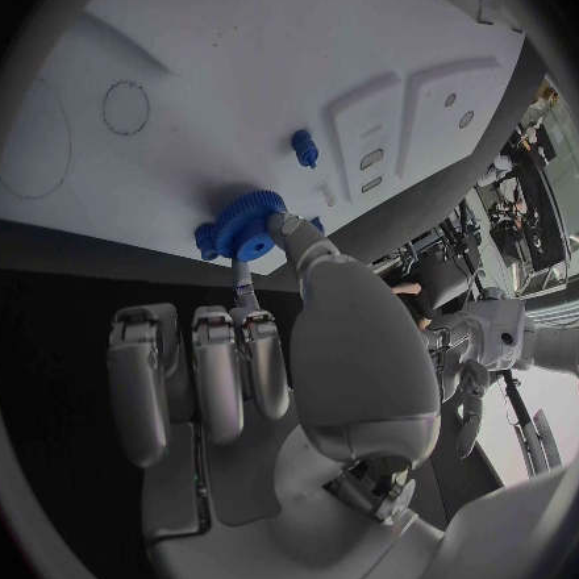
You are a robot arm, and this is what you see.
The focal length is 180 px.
Along the camera's viewing axis, the small blue peg at (302,145) is 94 millimeters out.
Along the camera's viewing axis, the gear at (244,226) is 129 millimeters out.
Along the camera's viewing axis, the point at (338,212) is 201 millimeters out.
